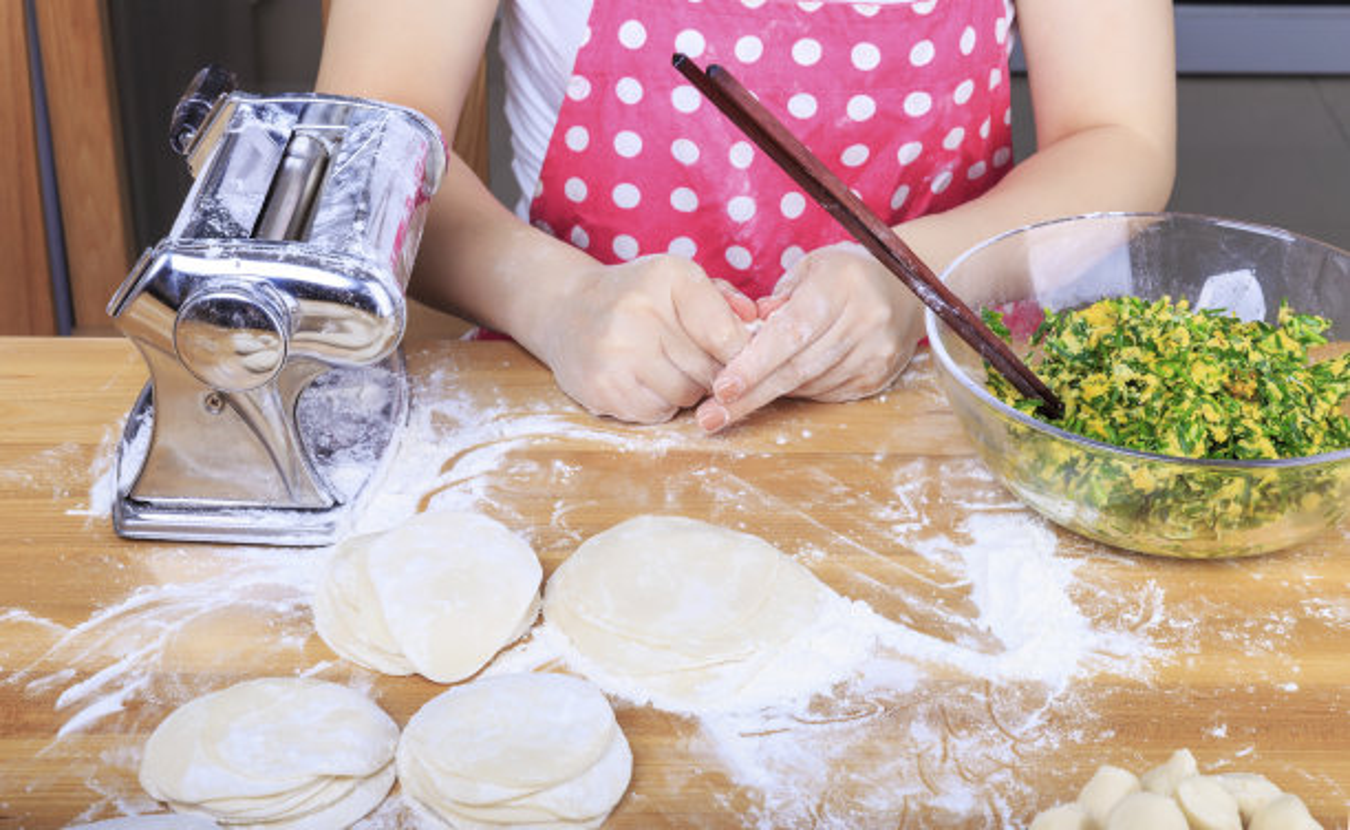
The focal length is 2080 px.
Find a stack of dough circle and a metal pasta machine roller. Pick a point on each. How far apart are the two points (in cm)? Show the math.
Stack of dough circle: pixel (680, 608), depth ≈ 79.4 cm
Metal pasta machine roller: pixel (272, 318), depth ≈ 75.7 cm
Difference across the image ≈ 18.4 cm
Depth difference = 79.4 - 75.7 = 3.7 cm
Total distance = sqrt(difference across the image^2 + depth difference^2) = sqrt(18.4^2 + 3.7^2) = 18.8 cm
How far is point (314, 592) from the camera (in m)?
0.801
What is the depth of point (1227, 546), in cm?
81.2
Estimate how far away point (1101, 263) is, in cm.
93.3
